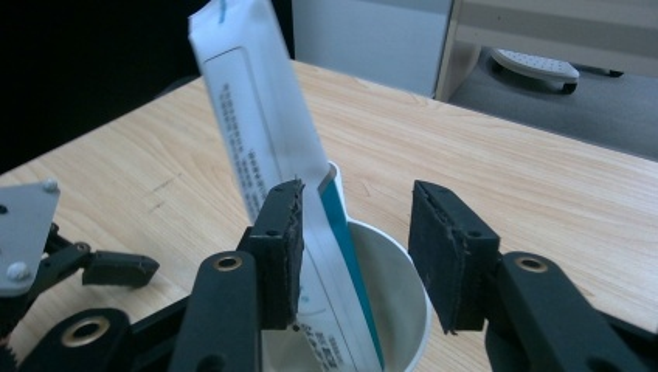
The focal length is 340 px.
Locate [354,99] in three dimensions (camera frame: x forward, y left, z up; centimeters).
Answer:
(41.8, -3.2, 10.6)

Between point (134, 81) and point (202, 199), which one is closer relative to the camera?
point (202, 199)

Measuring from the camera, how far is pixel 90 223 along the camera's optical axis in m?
0.282

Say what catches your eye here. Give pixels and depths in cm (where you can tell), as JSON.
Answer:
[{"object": "white cup", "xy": [404, 310]}, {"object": "tube", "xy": [264, 148], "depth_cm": 12.7}]

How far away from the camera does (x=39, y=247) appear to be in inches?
5.17

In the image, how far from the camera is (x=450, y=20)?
1212 millimetres

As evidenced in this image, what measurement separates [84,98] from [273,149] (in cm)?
137.3

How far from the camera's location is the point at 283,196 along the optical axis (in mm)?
88

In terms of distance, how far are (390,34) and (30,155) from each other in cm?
135.7

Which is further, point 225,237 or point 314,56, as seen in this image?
point 314,56

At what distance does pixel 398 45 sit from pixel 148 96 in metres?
1.041

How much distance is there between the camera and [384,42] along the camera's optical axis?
1.384m

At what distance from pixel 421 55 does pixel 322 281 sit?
1385 mm

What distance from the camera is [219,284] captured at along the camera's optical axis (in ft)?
0.199

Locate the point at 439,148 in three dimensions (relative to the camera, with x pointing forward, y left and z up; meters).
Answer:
(0.343, -0.114, 0.038)

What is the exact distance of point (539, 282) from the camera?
61 millimetres

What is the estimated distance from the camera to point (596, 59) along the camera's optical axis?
1052 mm

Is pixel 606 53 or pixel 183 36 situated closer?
pixel 606 53
